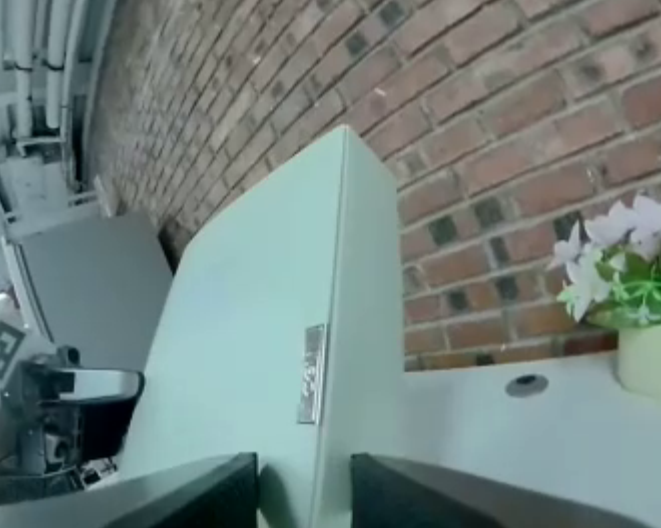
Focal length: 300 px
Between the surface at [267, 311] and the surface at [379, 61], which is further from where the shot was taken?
The surface at [379, 61] is more distant.
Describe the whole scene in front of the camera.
Two dark gripper fingers reach in from the bottom edge, with a pale, box-like object with a small silvery label between them. Behind it is a red brick wall, and a pot of light-colored flowers sits on a white surface at the right. On the left there is a grey panel, some mechanical equipment and white pipes.
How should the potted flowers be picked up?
Hold the pot gently, not the petals.
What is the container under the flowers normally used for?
It is used to hold plants or flowers.
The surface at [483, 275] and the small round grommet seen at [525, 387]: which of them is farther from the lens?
The surface at [483, 275] is the farther one.
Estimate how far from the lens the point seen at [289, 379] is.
I'd say 116 mm.
